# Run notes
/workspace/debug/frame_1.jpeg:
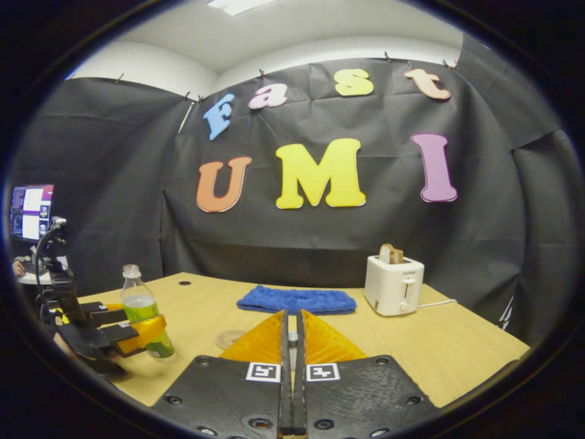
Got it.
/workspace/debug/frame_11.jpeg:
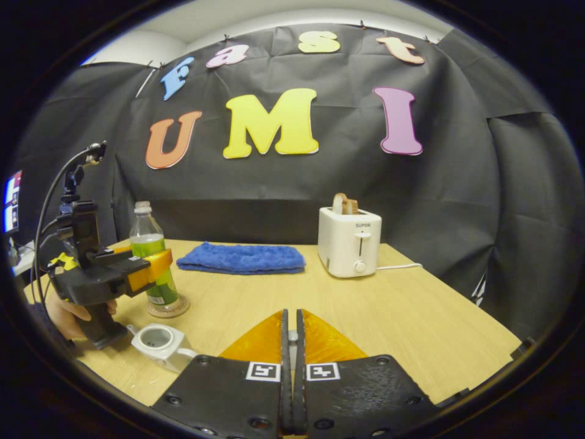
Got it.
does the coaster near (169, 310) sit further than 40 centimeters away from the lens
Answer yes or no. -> no
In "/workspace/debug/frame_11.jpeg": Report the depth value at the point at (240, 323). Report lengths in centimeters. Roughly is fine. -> 27 centimeters
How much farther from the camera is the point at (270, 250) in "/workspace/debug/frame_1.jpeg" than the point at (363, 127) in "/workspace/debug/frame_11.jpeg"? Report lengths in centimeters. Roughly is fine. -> 20 centimeters
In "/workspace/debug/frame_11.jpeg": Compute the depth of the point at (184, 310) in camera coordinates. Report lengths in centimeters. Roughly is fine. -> 28 centimeters
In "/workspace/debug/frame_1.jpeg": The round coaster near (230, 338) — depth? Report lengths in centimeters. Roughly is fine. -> 34 centimeters
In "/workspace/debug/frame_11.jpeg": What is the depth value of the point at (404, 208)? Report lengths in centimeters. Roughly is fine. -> 59 centimeters
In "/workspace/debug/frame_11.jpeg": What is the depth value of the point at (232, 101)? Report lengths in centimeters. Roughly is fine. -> 64 centimeters
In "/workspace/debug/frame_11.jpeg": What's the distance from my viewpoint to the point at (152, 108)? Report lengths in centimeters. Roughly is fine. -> 69 centimeters
